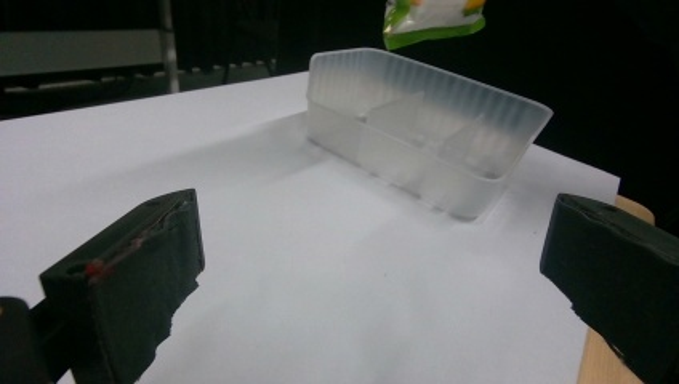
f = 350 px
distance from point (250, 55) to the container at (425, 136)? I get 249.9 centimetres.
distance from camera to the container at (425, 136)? About 45.4 centimetres.
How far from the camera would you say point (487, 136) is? Close to 40.5 centimetres.
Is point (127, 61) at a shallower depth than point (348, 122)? no
